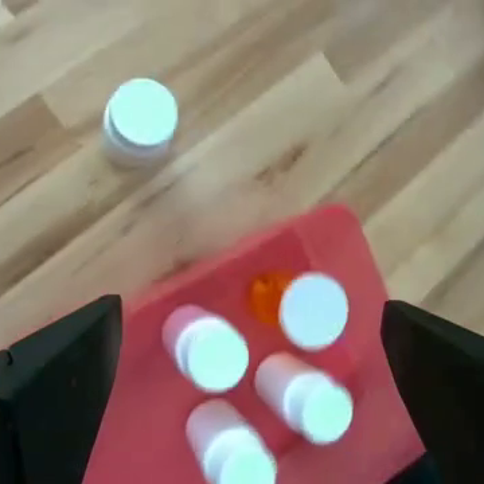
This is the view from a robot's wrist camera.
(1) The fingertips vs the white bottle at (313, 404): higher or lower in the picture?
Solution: Higher
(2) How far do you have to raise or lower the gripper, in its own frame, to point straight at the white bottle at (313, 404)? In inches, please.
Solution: down 4.9
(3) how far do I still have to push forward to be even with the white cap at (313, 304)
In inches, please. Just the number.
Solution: 5.7
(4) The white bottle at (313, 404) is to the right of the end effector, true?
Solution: Yes
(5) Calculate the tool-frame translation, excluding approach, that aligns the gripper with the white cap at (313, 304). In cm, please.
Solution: right 4.8, down 7.0
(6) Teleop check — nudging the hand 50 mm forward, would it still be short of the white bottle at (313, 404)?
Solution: Yes
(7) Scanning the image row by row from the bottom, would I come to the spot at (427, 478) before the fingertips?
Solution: Yes
